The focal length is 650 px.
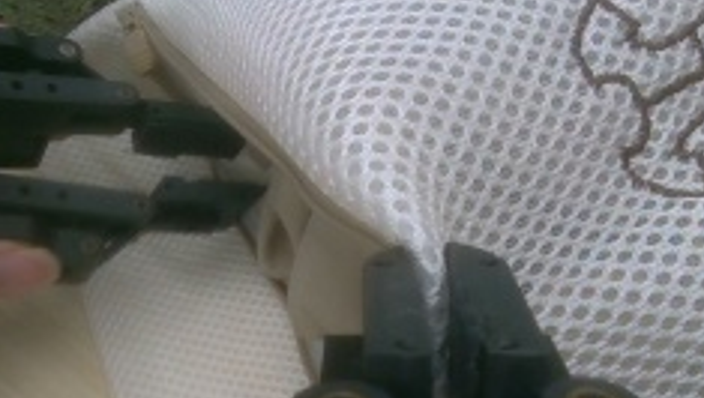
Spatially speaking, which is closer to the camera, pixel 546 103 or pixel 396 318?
pixel 396 318

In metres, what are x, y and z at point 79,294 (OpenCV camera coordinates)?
(-0.109, 0.039, 0.261)

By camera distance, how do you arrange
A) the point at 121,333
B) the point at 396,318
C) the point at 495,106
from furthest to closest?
1. the point at 121,333
2. the point at 495,106
3. the point at 396,318

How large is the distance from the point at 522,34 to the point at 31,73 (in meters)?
0.150

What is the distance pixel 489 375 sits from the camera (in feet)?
0.246

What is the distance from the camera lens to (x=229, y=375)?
231mm

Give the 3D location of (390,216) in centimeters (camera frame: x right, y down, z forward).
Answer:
(0.7, 0.3, 11.1)

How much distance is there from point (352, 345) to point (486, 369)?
19 millimetres

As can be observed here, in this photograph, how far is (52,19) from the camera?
27.0cm

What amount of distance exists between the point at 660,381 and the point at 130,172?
8.03 inches

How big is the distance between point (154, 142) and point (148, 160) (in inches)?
1.40

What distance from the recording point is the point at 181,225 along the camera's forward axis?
21.8 cm

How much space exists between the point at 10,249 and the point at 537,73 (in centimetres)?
14.2

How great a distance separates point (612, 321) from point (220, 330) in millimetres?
151

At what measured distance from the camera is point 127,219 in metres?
0.201

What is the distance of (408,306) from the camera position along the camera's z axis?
0.087 meters

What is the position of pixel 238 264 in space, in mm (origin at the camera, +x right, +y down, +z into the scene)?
(-43, 25, 247)

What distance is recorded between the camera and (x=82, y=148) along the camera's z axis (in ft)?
0.870

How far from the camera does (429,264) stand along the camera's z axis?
0.104m

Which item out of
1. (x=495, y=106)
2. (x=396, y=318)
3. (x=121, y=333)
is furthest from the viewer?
(x=121, y=333)

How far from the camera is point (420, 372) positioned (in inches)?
2.99
